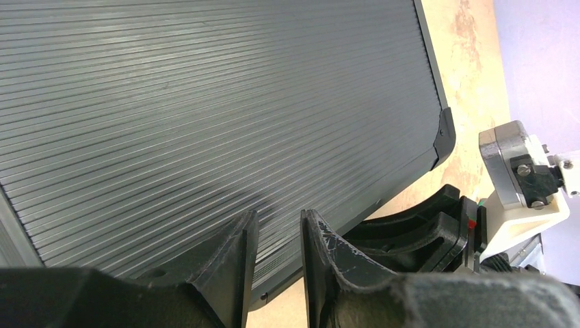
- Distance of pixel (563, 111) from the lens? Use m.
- From the lens, pixel (563, 111) is about 0.576 metres away.
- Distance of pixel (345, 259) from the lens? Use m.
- From the lens, pixel (345, 259) is about 0.083 metres away.
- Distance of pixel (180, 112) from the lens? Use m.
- From the lens, pixel (180, 112) is about 0.135 metres away.
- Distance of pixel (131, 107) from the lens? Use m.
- From the lens, pixel (131, 107) is about 0.123 metres away.
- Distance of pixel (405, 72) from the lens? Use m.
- From the lens, pixel (405, 72) is about 0.241 metres away.
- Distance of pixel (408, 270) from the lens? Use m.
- From the lens, pixel (408, 270) is about 0.192 metres away.
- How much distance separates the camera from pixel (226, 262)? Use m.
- From the lens, pixel (226, 262) is about 0.088 metres away.
